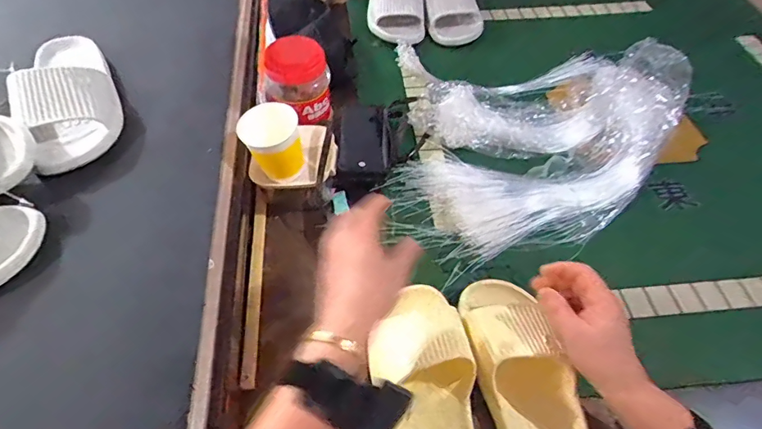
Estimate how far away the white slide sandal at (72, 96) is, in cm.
59.5
